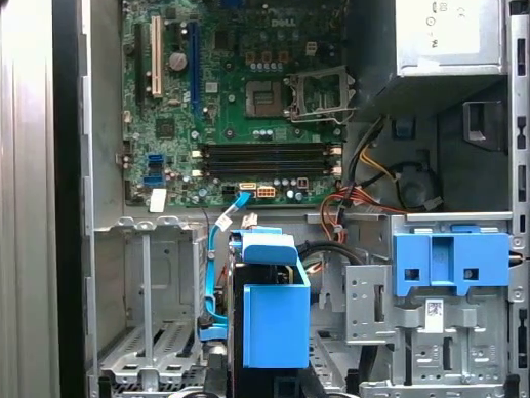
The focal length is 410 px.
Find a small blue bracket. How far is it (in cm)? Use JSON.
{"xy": [461, 259], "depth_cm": 29.2}
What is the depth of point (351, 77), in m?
0.419
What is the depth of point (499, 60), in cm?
30.0
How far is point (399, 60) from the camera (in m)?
0.304
